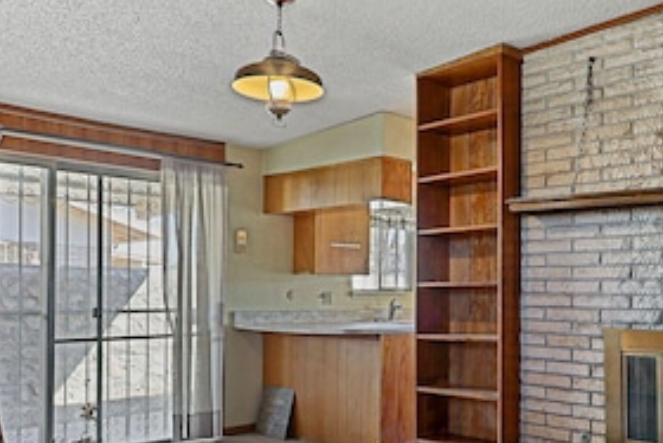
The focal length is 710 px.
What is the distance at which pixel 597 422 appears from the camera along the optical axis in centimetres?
354

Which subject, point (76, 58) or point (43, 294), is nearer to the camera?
point (76, 58)

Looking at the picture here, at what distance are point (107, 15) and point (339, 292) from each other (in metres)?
3.61

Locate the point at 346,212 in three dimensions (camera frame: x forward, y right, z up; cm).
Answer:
(634, 16, 6)

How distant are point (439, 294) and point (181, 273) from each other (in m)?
2.40

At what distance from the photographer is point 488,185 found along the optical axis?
449 centimetres

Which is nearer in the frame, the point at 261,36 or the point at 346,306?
the point at 261,36

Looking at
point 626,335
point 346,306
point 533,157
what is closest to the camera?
point 626,335

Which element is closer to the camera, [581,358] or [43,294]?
[581,358]

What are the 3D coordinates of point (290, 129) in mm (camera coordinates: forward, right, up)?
(6098, -313, 742)

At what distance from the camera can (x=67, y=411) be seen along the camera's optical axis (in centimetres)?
549

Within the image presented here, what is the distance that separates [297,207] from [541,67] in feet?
9.41

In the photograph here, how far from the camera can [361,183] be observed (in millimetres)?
5836

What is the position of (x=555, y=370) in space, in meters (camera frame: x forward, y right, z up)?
(3.79, 1.25, -0.83)

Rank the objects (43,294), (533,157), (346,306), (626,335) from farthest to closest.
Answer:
1. (346,306)
2. (43,294)
3. (533,157)
4. (626,335)

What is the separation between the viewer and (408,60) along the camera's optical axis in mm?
4379

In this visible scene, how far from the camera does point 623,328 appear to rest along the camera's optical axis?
346cm

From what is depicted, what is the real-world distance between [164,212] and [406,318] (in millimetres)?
2515

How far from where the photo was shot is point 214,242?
6199 millimetres

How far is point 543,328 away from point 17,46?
129 inches

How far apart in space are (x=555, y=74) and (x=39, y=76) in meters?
3.11

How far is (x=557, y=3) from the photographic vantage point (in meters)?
3.52

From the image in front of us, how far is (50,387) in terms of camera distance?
5.41 meters
